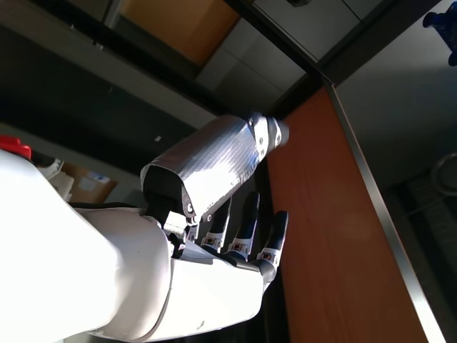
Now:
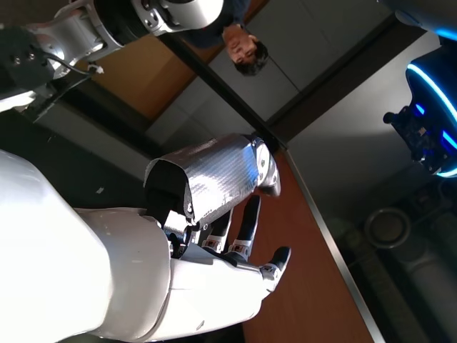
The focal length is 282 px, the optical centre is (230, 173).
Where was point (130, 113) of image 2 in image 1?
[179, 61]
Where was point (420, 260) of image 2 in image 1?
out of view
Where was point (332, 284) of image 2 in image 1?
[365, 215]
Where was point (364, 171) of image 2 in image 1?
[436, 110]
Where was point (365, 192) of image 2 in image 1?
[435, 134]
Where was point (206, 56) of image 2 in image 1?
out of view
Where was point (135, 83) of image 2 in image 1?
[182, 28]
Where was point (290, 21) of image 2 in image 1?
out of view
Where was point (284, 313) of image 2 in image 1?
[318, 243]
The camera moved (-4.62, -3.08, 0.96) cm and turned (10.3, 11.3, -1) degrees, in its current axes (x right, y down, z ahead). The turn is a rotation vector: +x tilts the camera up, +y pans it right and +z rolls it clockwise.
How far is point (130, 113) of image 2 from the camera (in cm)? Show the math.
Same point in image 1: (179, 61)
Lens distortion: small
Without the rotation = (179, 61) rotated by (-10.3, -11.3, 1) degrees = (125, 111)
Disparity in x = 125 - 130 = -5 px, too small to triangulate
Depth by eye ≈ 269.0 cm
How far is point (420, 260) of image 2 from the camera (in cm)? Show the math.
Same point in image 1: out of view, so can't triangulate
Depth by eye ≈ 268.8 cm
